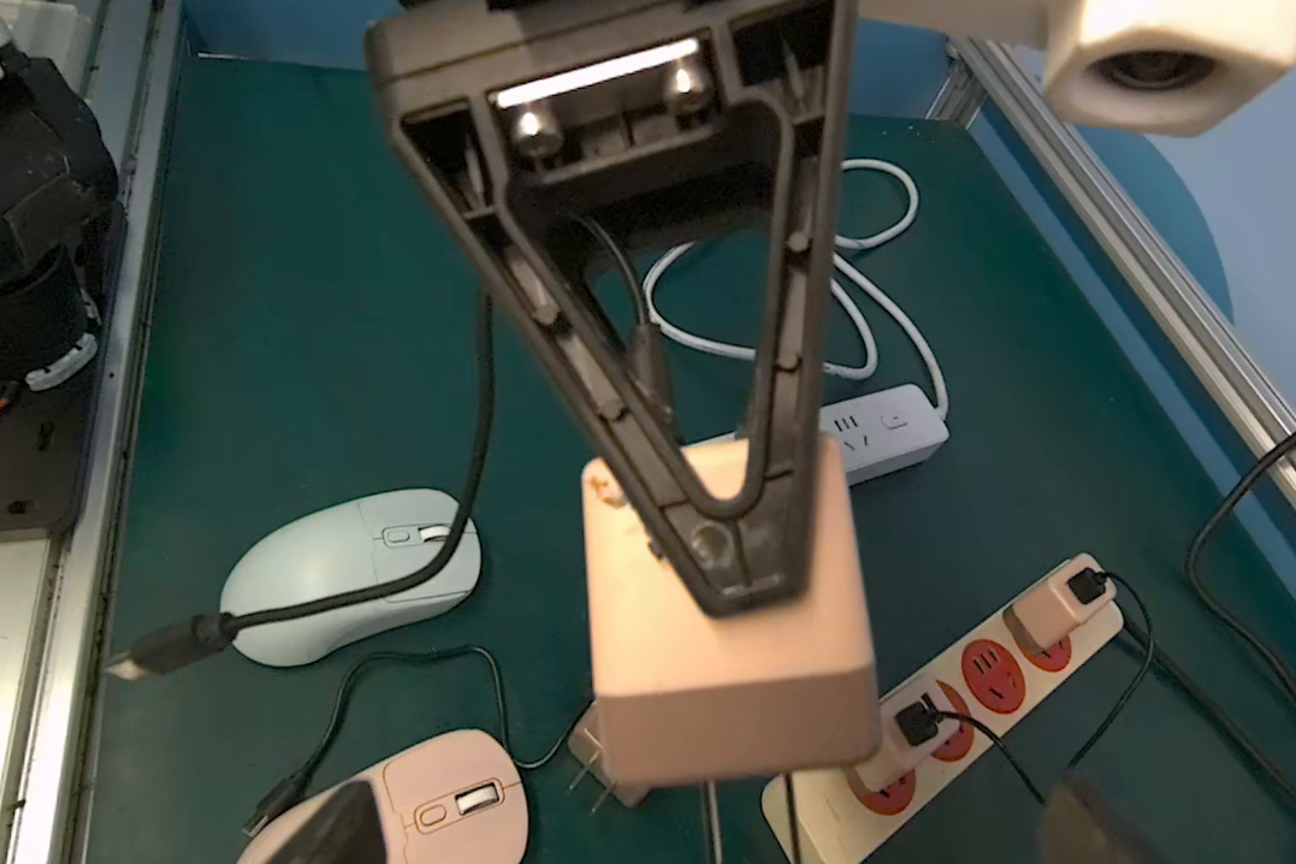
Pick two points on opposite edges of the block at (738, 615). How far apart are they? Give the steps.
Actual span: about 4.0 cm
Edges: (590, 631), (865, 602)
Span in the image = sqrt((865 - 590)^2 + (631 - 602)^2) = 277 px
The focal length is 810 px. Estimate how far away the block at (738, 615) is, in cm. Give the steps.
Distance from the camera = focal length * actual span / span in the image = 810 * 4.0 / 277 = 11.7 cm
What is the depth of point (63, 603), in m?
0.36
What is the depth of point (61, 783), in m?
0.32
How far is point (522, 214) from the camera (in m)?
0.12
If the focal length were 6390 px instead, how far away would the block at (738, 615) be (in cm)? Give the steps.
Distance from the camera = focal length * actual span / span in the image = 6390 * 4.0 / 277 = 92.3 cm
